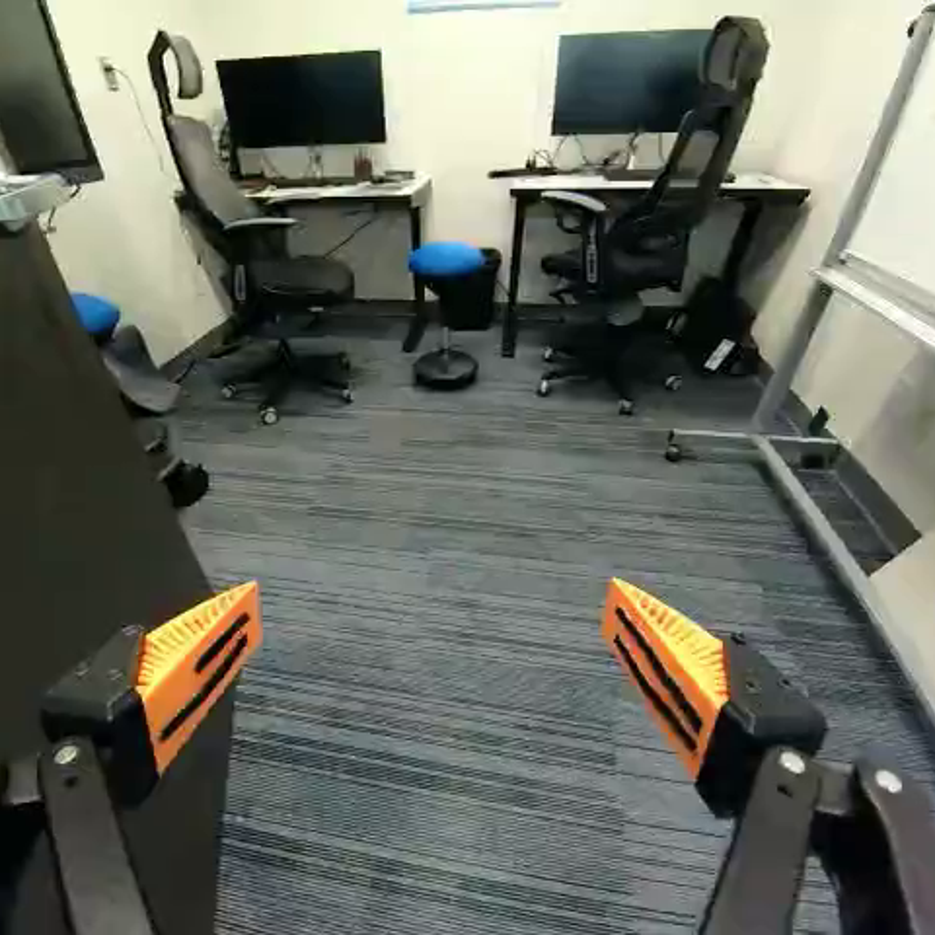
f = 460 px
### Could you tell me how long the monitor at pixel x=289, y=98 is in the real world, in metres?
roughly 0.79 m

